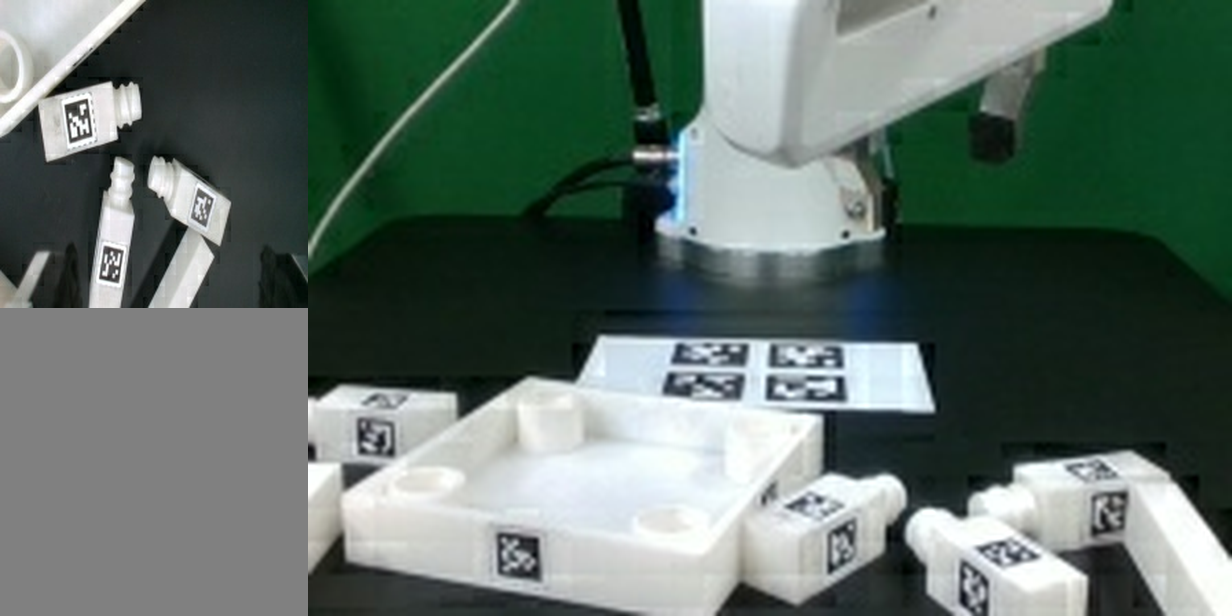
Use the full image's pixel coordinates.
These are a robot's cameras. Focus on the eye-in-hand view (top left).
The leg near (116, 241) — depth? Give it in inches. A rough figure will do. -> 8 in
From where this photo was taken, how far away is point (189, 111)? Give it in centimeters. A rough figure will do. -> 25 cm
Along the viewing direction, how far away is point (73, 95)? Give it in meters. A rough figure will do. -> 0.19 m
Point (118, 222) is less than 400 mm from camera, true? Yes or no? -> yes
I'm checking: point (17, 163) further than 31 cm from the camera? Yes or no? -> no
